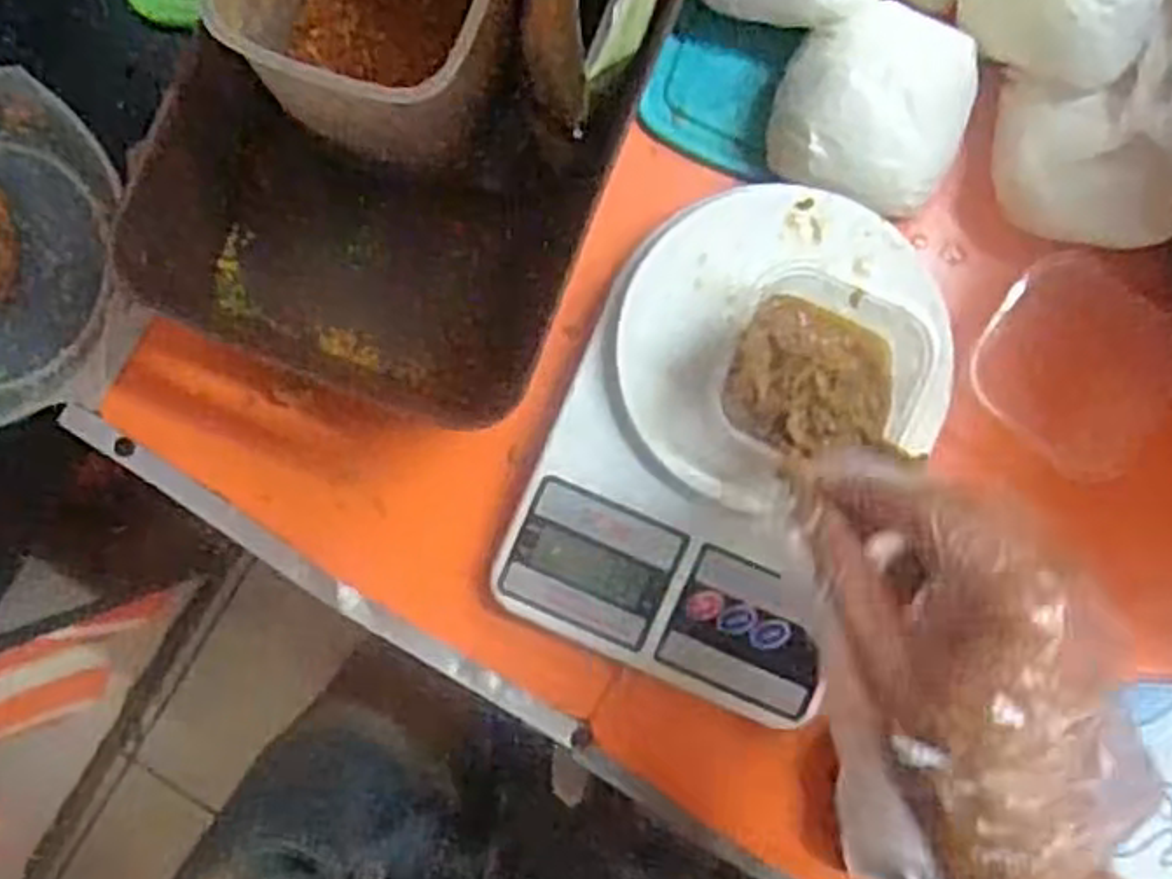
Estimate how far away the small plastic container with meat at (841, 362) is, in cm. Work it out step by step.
Edges: (739, 330), (909, 409)
Physical size: about 7.6 cm
Apparent size = sqrt((909 - 739)^2 + (409 - 330)^2) = 187 px
Focal length: about 1140 px
Depth = focal length * physical size / apparent size = 1140 * 7.6 / 187 = 46.3 cm
